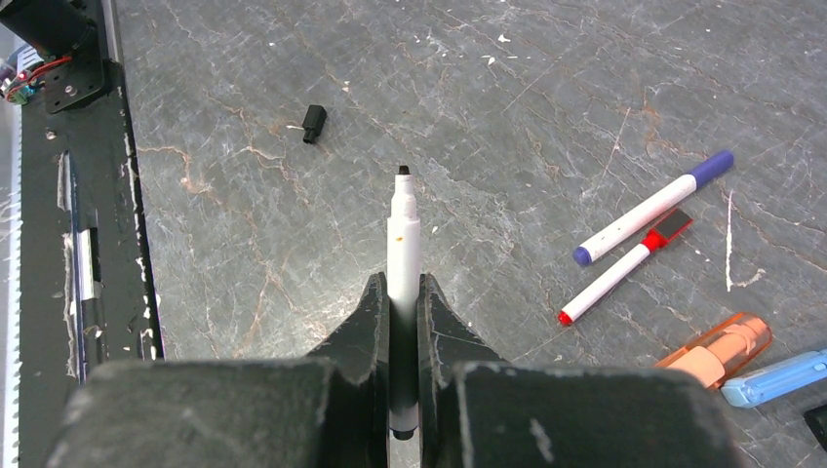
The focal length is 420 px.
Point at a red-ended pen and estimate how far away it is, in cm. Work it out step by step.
Position in the image: (676, 221)
Edges: (561, 323), (685, 213)
Apparent size = sqrt((685 - 561)^2 + (323 - 213)^2) = 166 px
True size: about 10.4 cm
Depth = focal length * true size / apparent size = 420 * 10.4 / 166 = 26.3 cm
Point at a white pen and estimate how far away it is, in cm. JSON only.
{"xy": [403, 221], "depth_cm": 11.2}
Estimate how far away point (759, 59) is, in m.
0.304
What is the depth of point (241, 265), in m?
0.329
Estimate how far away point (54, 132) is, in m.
0.427
